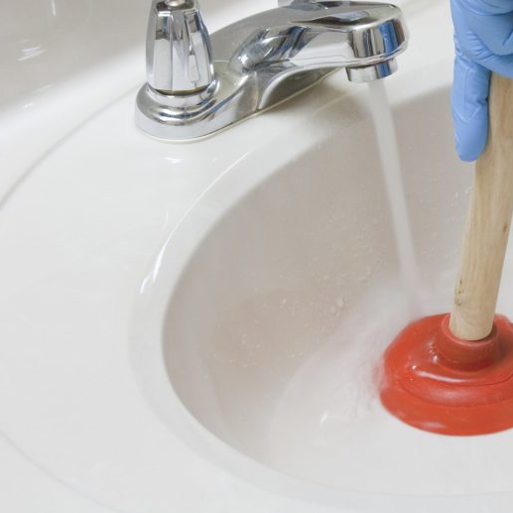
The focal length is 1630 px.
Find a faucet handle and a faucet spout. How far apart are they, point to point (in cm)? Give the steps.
Faucet handle: pixel (178, 47), depth ≈ 93.8 cm
Faucet spout: pixel (311, 46), depth ≈ 95.7 cm
Gap across the image ≈ 7.5 cm
Depth gap = 95.7 − 93.8 = 1.9 cm
Total distance = √(gap across the image² + depth gap²) = √(7.5² + 1.9²) = 7.7 cm
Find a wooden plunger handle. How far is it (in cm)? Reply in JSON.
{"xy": [492, 209], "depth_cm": 94.1}
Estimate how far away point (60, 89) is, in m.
1.02
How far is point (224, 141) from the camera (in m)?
0.98
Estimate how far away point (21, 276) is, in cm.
87.9
